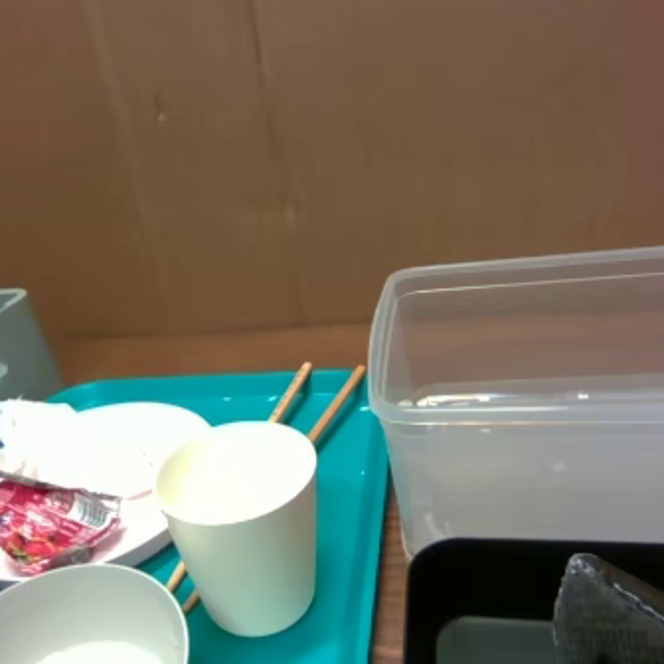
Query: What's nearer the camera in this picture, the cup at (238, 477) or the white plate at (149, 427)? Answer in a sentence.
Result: Of the cup at (238, 477) and the white plate at (149, 427), nearest the camera position is the cup.
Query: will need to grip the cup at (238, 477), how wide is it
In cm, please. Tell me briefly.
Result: The cup at (238, 477) measures 6.8 cm across.
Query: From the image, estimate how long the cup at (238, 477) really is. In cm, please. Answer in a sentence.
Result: Measured end to end, the cup at (238, 477) is approximately 10.2 cm.
